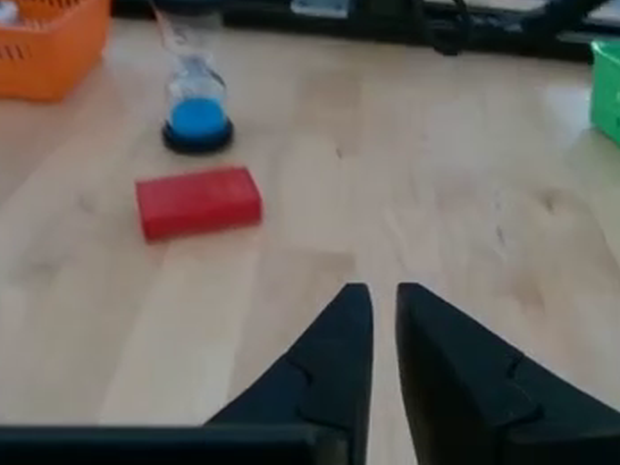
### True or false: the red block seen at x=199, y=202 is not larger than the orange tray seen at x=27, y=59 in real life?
True.

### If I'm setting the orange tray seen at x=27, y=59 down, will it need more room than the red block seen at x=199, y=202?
Yes.

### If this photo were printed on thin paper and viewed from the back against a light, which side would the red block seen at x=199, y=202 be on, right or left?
Right.

